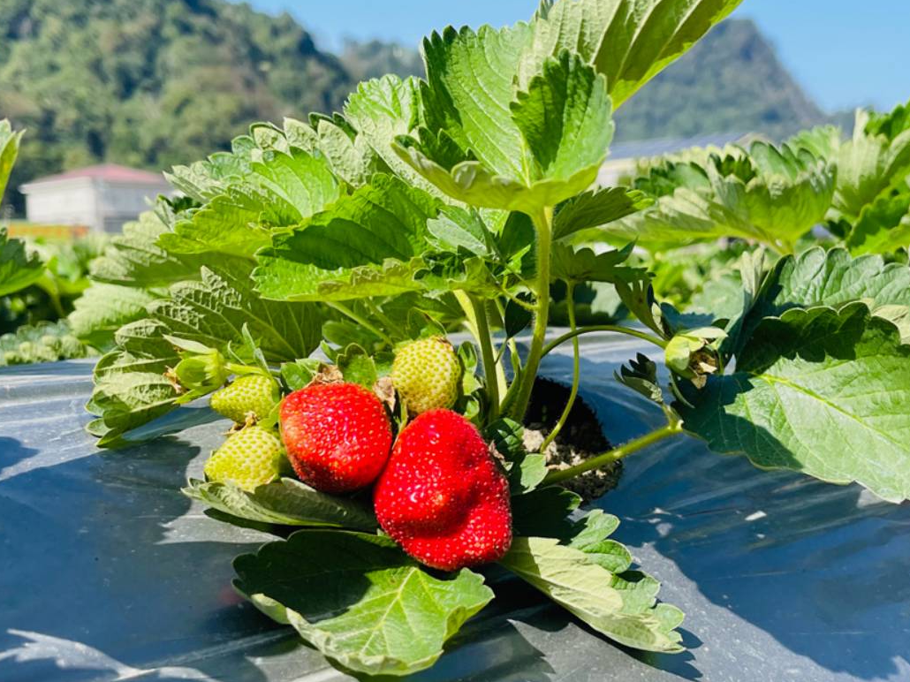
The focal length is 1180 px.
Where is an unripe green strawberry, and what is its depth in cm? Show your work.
Location: (427, 374)
Edge pixels: (422, 412), (432, 337)
Apparent size = sqrt((432 - 422)^2 + (412 - 337)^2) = 76 px
True size ≈ 2.2 cm
Depth = focal length * true size / apparent size = 1180 * 2.2 / 76 = 34.2 cm
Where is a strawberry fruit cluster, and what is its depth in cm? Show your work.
Location: (367, 454)
Edge pixels: (215, 395), (509, 505)
Apparent size = sqrt((509 - 215)^2 + (505 - 395)^2) = 314 px
True size ≈ 8.7 cm
Depth = focal length * true size / apparent size = 1180 * 8.7 / 314 = 32.7 cm
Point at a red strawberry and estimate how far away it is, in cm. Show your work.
Location: (445, 494)
Edge pixels: (418, 415), (469, 565)
Apparent size = sqrt((469 - 418)^2 + (565 - 415)^2) = 158 px
True size ≈ 4.3 cm
Depth = focal length * true size / apparent size = 1180 * 4.3 / 158 = 32.1 cm
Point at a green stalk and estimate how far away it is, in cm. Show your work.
Location: (539, 314)
Edge pixels: (522, 420), (549, 205)
Apparent size = sqrt((549 - 522)^2 + (420 - 205)^2) = 217 px
True size ≈ 6.4 cm
Depth = focal length * true size / apparent size = 1180 * 6.4 / 217 = 34.8 cm
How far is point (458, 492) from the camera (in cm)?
31.7
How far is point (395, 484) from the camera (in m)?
0.323
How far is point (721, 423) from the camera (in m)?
0.355
